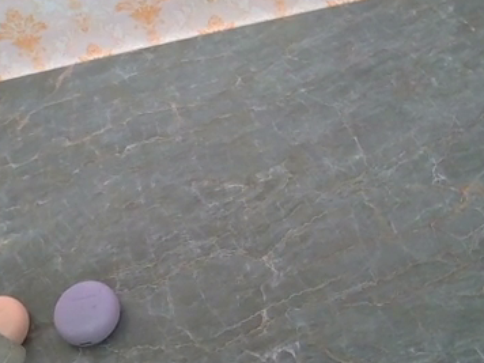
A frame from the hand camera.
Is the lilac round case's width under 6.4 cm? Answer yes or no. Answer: yes
